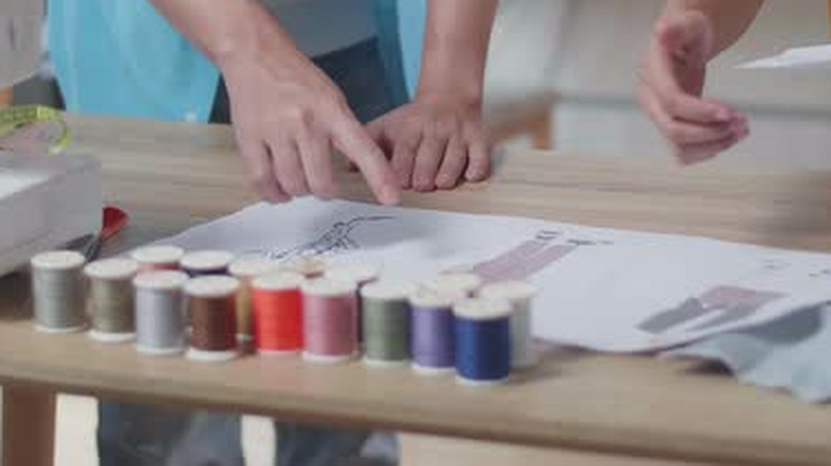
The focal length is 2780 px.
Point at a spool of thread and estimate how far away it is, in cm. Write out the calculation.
Position in the image: (330, 321)
Edge pixels: (328, 279), (332, 363)
Span in pixels = sqrt((332 - 328)^2 + (363 - 279)^2) = 84 px
Physical span: about 5.2 cm
Depth = focal length * physical span / span in pixels = 2780 * 5.2 / 84 = 172.1 cm
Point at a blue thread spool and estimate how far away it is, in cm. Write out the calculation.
Position in the image: (482, 341)
Edge pixels: (482, 299), (482, 383)
Span in pixels = 383 - 299 = 84 px
Physical span: about 5.1 cm
Depth = focal length * physical span / span in pixels = 2780 * 5.1 / 84 = 168.8 cm
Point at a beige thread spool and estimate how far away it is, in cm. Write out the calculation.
Position in the image: (111, 299)
Edge pixels: (111, 259), (111, 341)
Span in pixels = 341 - 259 = 82 px
Physical span: about 5.2 cm
Depth = focal length * physical span / span in pixels = 2780 * 5.2 / 82 = 176.3 cm
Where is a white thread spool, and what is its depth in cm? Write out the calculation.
Position in the image: (518, 316)
Edge pixels: (507, 281), (529, 365)
Span in pixels = sqrt((529 - 507)^2 + (365 - 281)^2) = 87 px
Physical span: about 5.3 cm
Depth = focal length * physical span / span in pixels = 2780 * 5.3 / 87 = 169.4 cm
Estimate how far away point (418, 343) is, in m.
1.712
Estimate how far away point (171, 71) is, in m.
2.499
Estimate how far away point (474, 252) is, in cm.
193.7
